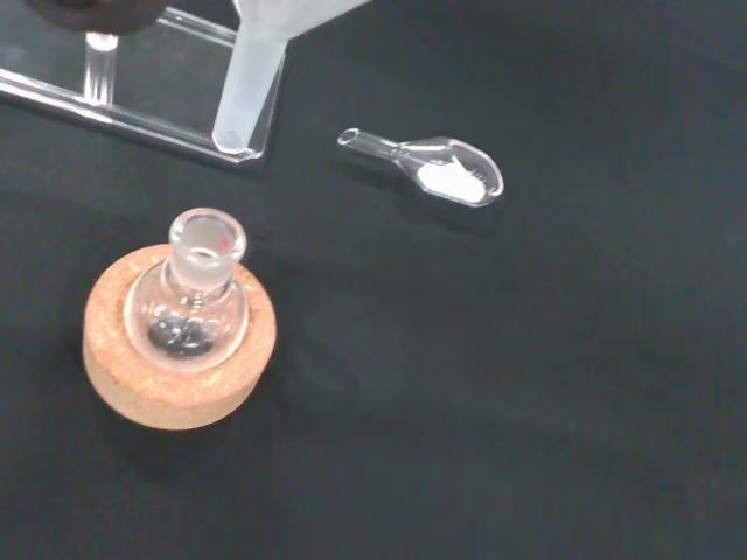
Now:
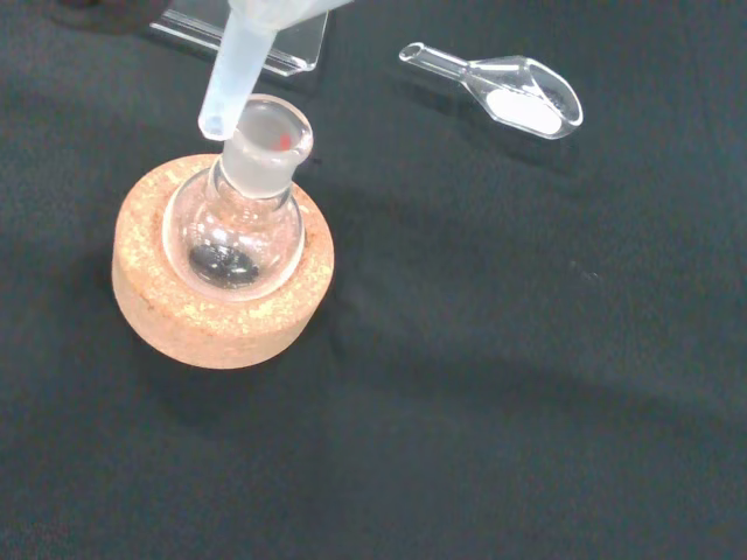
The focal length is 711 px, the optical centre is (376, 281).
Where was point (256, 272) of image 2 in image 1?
[207, 345]
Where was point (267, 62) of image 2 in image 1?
[220, 154]
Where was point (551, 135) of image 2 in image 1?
[476, 203]
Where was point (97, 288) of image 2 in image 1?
[70, 364]
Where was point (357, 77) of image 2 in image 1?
[301, 160]
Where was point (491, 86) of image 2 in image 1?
[420, 164]
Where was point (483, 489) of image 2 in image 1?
[411, 524]
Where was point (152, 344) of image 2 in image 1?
[119, 411]
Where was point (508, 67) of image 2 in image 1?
[433, 147]
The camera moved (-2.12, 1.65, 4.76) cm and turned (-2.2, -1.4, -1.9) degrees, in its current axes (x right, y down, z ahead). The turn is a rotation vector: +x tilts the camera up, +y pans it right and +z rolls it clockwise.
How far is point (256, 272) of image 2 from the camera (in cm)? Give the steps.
Match in image 1: (207, 345)
Lens distortion: small
With the camera's turn undone = (207, 345) rotated by (2.2, 1.4, 1.9) degrees = (224, 312)
Parallax in y = 312 - 272 = 40 px
Pixels from centre = 312 - 281 = 31 px
Depth = (focal length * move down - pixels from centre * move ahead) / parallax = (711 * 1.65 - 31 * 4.76) / 40 = (1173.15 - 147.56) / 40 = 1025.59 / 40 = 25.6 cm
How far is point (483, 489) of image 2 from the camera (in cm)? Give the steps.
Match in image 1: (411, 524)
Lens distortion: small
With the camera's turn undone = (411, 524) rotated by (2.2, 1.4, 1.9) degrees = (420, 495)
Parallax in x = 420 - 483 = -63 px
Pixels from centre = 420 - 376 = 44 px
Depth = (focal length * move right - pixels from centre * move ahead) / parallax = (711 * (-2.12) - 44 * 4.76) / (-63) = (-1507.32 - 209.44) / (-63) = -1716.76 / (-63) = 27.3 cm
